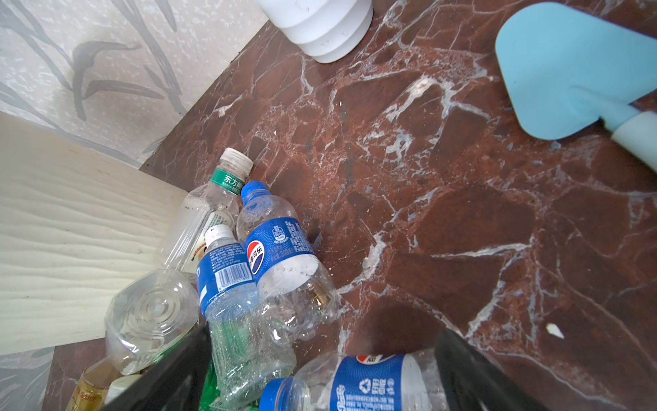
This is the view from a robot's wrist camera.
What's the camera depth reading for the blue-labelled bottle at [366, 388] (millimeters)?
125
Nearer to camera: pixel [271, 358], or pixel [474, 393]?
pixel [474, 393]
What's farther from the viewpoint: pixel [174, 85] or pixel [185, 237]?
pixel [174, 85]
